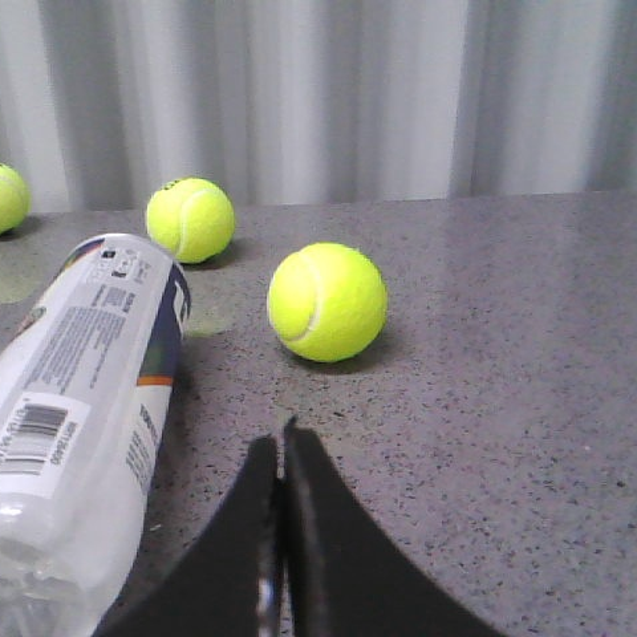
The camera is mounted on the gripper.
left or right of the gripper, the ball at (325, 291)? Return JSON. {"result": "right"}
Estimate the camera's range to the ball at (325, 291). (in m) No need to be exact. Return JSON. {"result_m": 0.34}
